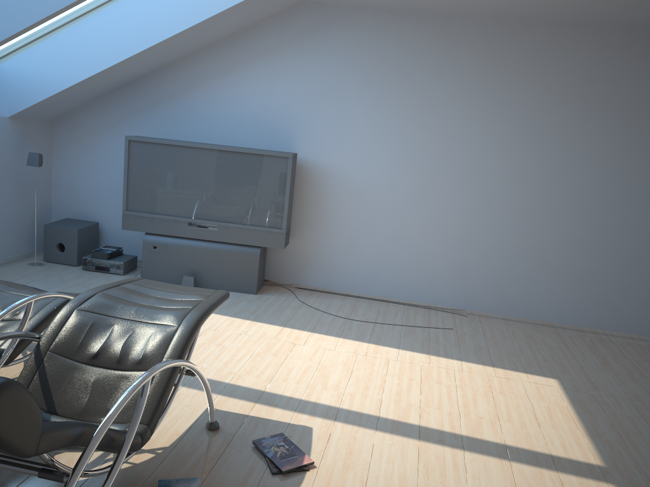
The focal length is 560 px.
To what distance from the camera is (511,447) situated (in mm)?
3264

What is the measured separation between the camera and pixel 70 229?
19.5 feet

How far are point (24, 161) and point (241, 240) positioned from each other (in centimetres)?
249

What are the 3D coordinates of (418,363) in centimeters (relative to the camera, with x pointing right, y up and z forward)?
(73, -93, 437)

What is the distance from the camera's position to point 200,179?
5.60m

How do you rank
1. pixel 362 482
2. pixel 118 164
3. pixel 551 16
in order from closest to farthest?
pixel 362 482 < pixel 551 16 < pixel 118 164

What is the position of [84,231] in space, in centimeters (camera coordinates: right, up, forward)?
(-260, 13, 606)

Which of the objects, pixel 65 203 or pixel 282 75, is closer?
pixel 282 75

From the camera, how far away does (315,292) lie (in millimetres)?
6007

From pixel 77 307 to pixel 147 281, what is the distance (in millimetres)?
563

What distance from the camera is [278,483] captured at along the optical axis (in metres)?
2.70

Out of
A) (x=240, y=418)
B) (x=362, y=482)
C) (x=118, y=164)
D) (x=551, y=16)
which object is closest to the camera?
(x=362, y=482)

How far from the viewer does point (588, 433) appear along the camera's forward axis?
353 cm

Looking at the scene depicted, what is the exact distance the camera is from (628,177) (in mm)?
5332

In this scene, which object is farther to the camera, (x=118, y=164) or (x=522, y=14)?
(x=118, y=164)

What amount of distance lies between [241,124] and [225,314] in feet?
6.82

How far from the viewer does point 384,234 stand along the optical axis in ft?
19.2

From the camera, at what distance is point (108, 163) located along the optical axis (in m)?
6.26

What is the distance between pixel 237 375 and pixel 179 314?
114cm

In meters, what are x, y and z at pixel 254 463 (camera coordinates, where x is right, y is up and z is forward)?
(-0.36, -1.11, 2.85)

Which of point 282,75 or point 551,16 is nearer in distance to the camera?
point 551,16

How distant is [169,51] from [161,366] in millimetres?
4122

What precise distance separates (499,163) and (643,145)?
130 cm
